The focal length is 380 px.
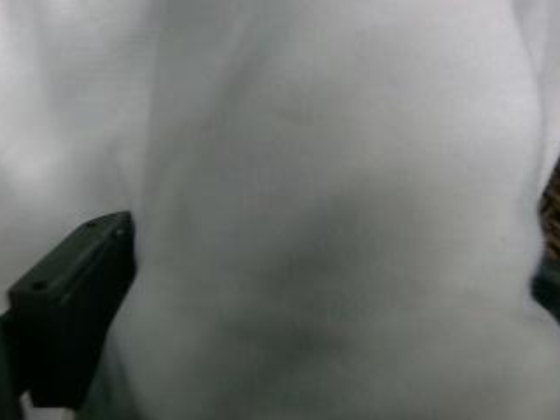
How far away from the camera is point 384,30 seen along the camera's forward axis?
64 mm

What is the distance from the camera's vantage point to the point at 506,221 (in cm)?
6.4

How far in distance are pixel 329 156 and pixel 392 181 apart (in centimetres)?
1.1

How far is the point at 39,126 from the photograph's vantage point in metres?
0.115

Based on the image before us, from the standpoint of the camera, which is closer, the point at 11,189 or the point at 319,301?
the point at 319,301

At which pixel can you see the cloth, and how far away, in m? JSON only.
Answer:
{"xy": [335, 210], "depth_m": 0.062}

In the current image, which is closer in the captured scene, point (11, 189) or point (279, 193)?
point (279, 193)

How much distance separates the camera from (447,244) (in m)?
0.062

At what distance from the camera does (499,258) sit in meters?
0.063

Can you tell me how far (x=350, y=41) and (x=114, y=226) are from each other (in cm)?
6.3

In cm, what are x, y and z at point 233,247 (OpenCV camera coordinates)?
(-0.8, 0.7, 6.6)

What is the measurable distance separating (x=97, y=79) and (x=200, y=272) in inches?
3.33

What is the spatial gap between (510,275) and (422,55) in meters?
0.038

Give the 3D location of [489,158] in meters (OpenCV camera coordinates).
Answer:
(0.033, -0.008, 0.064)

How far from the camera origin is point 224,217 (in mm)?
68

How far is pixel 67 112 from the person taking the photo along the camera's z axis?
118 millimetres

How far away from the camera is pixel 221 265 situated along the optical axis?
67 mm
